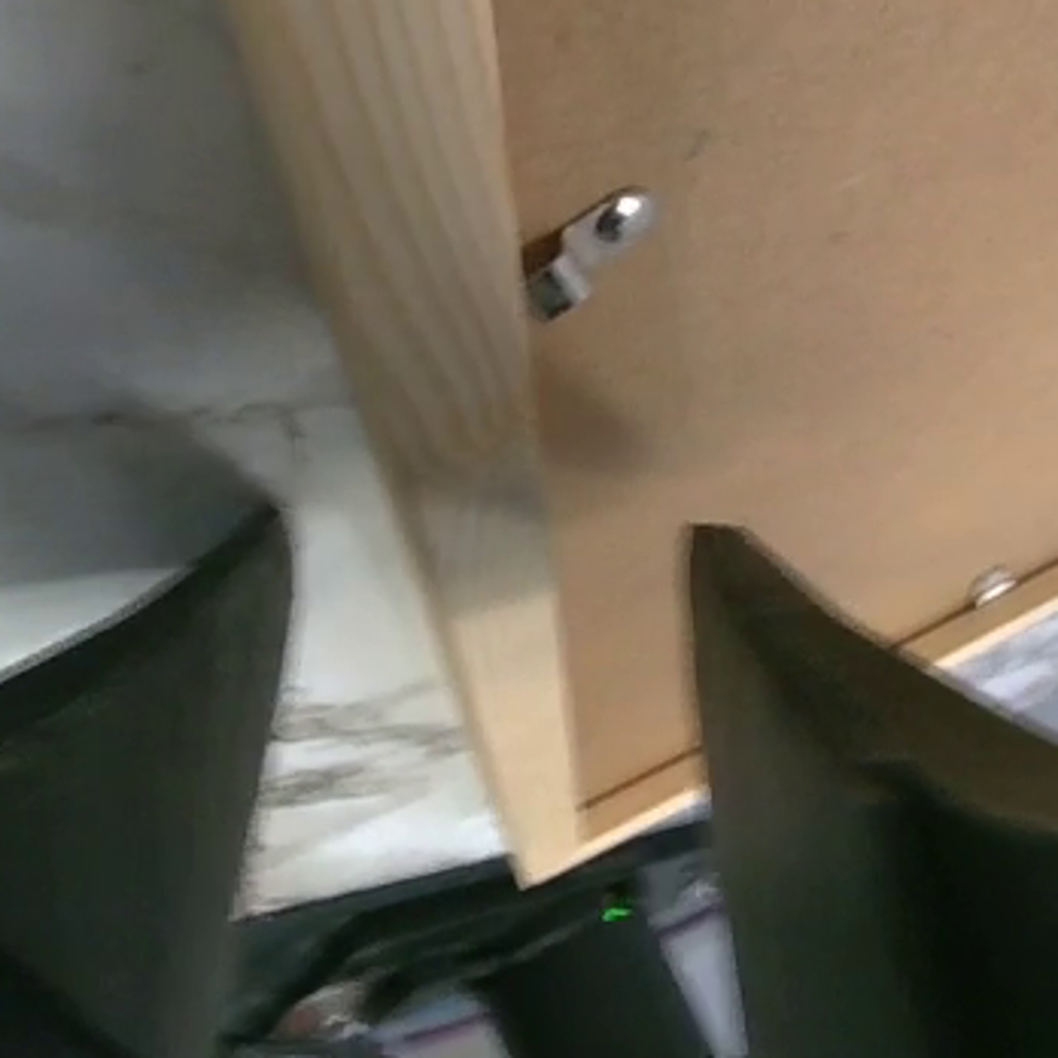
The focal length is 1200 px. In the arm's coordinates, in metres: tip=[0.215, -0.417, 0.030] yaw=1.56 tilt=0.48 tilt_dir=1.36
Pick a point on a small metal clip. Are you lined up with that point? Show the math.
Small metal clip: at (603, 232)
Going straight down, the gripper lands at: (483, 529)
Error right in the picture: about 0.019 m
Error up in the picture: about 0.042 m
Picture right, in the arm's axes = (cos(yaw), sin(yaw)) = (cos(1.56), sin(1.56)) = (0.011, 1.000)
Picture up, in the arm's axes = (-sin(yaw), cos(yaw)) = (-1.000, 0.011)
Move = error right * picture right + error up * picture up = 0.019 * (0.011, 1.000) + 0.042 * (-1.000, 0.011) = (-0.042, 0.019) m
Target = tip + move = (0.215, -0.417) + (-0.042, 0.019) = (0.173, -0.398) m
Length of the move = sqrt((-0.042)^2 + 0.019^2) = 0.046 m
Lined up (within 0.02 m)? 0.046 >= 0.02, so no
